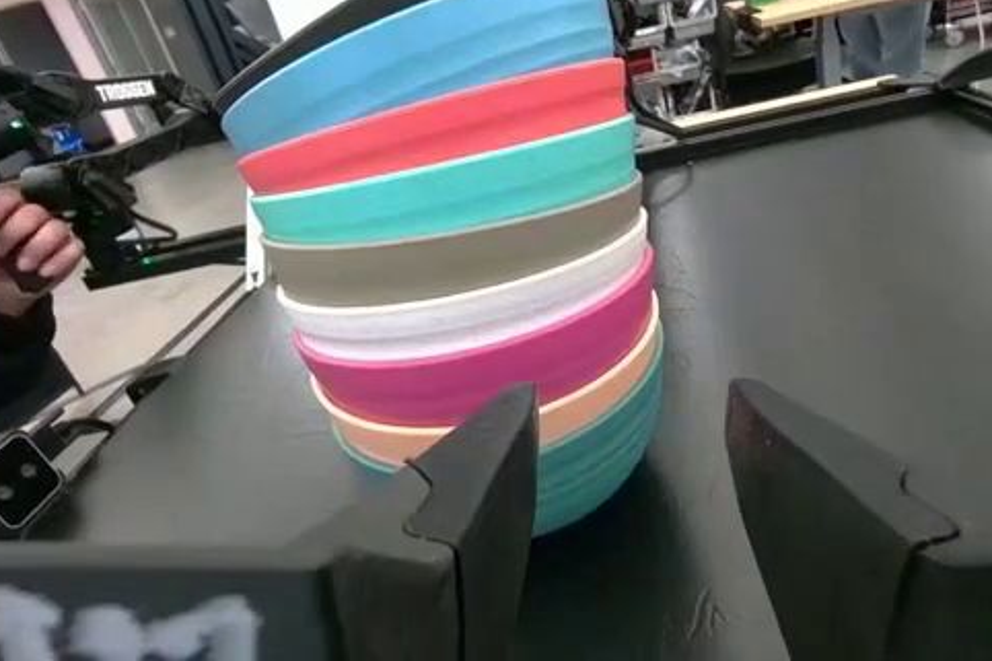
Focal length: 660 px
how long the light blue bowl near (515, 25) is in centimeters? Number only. 11.9
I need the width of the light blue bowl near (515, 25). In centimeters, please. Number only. 2.2
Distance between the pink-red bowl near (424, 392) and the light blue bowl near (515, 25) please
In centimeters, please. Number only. 11.5
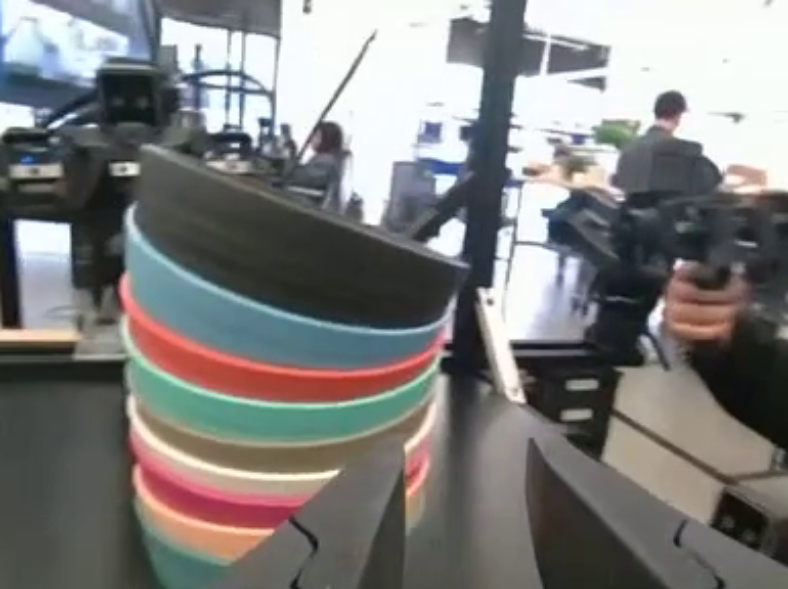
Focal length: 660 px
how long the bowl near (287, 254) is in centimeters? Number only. 13.2
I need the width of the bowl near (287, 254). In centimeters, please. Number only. 4.0
